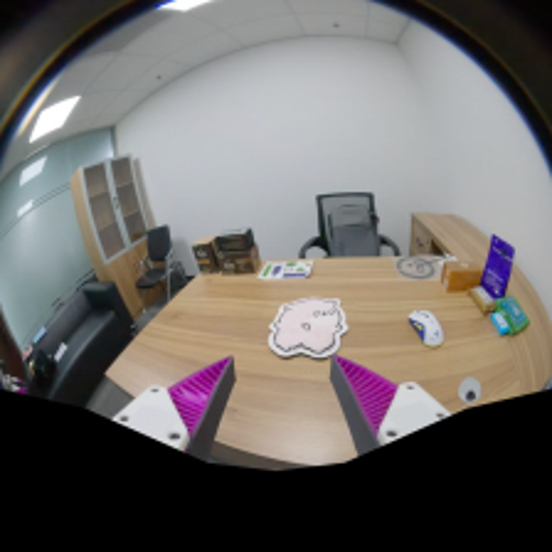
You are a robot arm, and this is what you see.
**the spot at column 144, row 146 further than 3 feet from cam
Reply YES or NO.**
YES.

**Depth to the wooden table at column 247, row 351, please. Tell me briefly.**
Somewhere near 1.6 feet.

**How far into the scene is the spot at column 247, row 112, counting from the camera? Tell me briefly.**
Looks like 5.0 feet.

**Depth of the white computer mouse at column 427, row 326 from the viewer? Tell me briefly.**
1.3 feet or so.

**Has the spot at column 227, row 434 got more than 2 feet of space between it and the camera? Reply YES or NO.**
NO.

